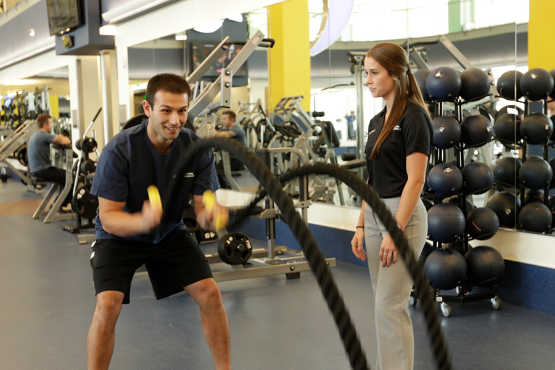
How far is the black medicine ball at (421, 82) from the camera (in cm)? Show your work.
Edge pixels: (424, 69), (425, 102)
True size ≈ 21.1 cm
Size in pixels = √((425 − 424)² + (102 − 69)²) = 33 px
Focal length ≈ 620 px
Depth = focal length × true size ÷ size in pixels = 620 × 21.1 ÷ 33 = 396.4 cm
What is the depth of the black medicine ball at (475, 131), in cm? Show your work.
Edge pixels: (477, 114), (477, 147)
True size ≈ 19.5 cm
Size in pixels = 147 − 114 = 33 px
Depth = focal length × true size ÷ size in pixels = 620 × 19.5 ÷ 33 = 366.4 cm
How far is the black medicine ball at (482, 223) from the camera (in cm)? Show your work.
Edge pixels: (466, 223), (499, 223)
True size ≈ 20.0 cm
Size in pixels = 499 − 466 = 33 px
Depth = focal length × true size ÷ size in pixels = 620 × 20.0 ÷ 33 = 375.8 cm
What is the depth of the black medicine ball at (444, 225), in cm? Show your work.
Edge pixels: (446, 203), (446, 243)
True size ≈ 23.5 cm
Size in pixels = 243 − 203 = 40 px
Depth = focal length × true size ÷ size in pixels = 620 × 23.5 ÷ 40 = 364.2 cm
